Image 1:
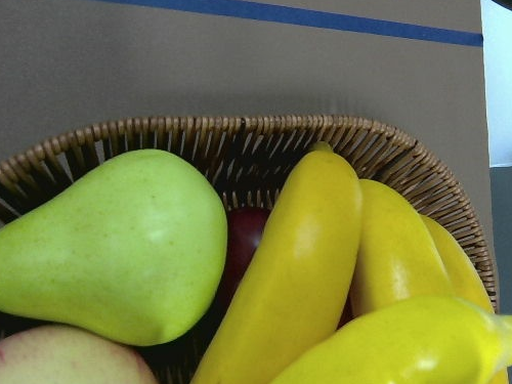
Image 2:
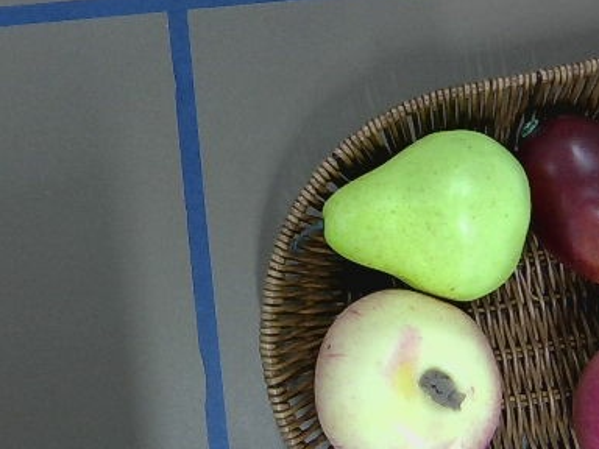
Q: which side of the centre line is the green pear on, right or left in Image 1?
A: Left.
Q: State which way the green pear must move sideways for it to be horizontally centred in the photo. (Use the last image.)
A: Left.
